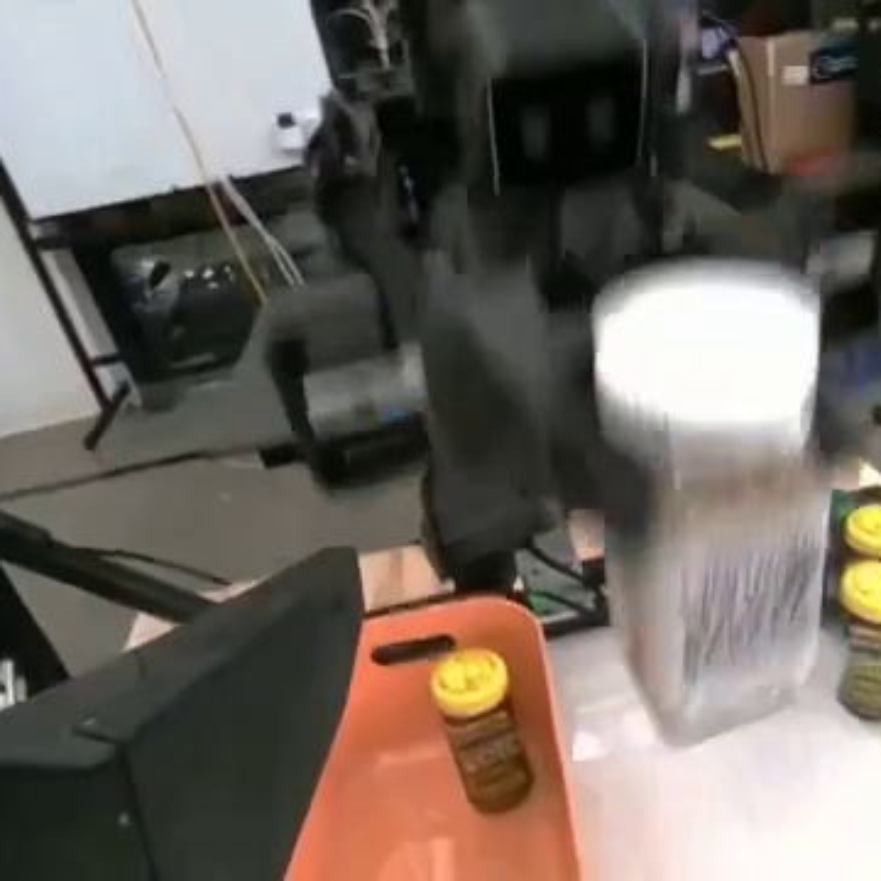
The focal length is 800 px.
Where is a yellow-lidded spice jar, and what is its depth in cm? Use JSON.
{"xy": [473, 671], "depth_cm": 50.3}
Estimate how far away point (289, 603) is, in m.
0.08
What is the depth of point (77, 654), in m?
2.02
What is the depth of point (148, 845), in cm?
6.1
